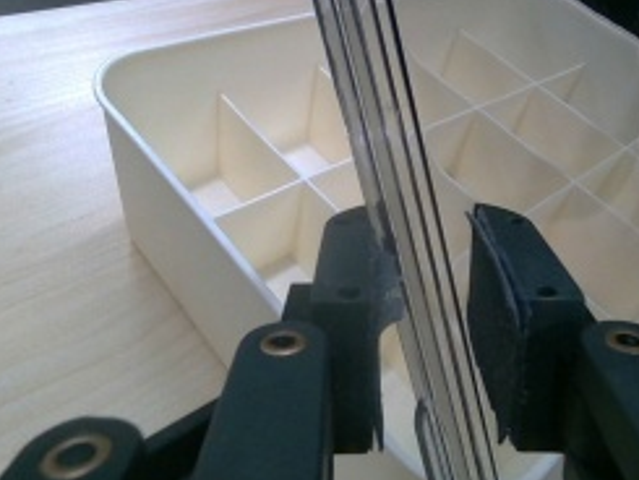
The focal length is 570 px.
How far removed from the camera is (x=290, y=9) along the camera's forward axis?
0.42m

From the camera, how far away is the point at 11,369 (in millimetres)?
209

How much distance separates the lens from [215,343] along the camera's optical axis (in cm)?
21.7

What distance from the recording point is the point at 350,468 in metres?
0.16

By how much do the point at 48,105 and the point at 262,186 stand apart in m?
0.13

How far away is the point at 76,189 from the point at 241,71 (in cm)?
9.3

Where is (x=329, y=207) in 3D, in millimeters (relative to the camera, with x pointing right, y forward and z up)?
(5, 220, 13)

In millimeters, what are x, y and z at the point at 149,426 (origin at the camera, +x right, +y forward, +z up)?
(-58, 203, -64)

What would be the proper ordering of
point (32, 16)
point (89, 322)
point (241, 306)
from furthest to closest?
1. point (32, 16)
2. point (89, 322)
3. point (241, 306)

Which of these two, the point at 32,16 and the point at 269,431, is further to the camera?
the point at 32,16

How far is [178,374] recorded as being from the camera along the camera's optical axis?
0.713 feet

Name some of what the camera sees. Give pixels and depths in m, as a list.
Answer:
- box (157, 165): 0.184 m

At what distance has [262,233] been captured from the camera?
23.1cm

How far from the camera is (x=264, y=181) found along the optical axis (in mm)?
249

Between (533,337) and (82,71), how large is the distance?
1.038 ft

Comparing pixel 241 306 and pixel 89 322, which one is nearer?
pixel 241 306

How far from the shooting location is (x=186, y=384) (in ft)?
0.70

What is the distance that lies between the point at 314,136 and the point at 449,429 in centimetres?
22.4
